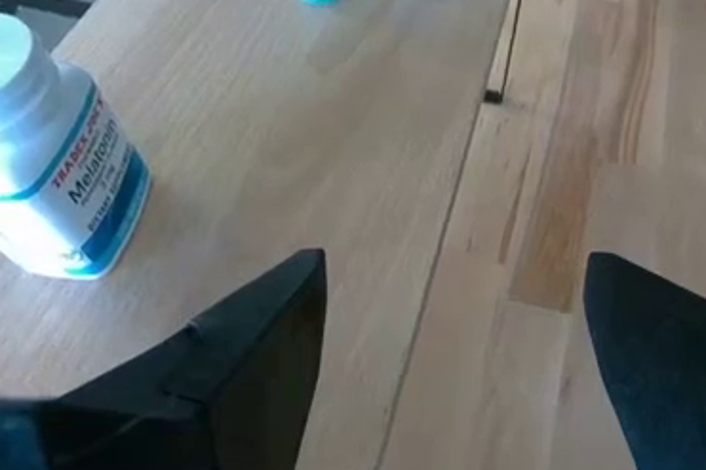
### Which lateral side of the white bottle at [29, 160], as seen in the photo, are the fingertips on?
right

### Does the gripper overshoot the white bottle with its fingertips when it advances 4 centimeters in its pointing direction?
no

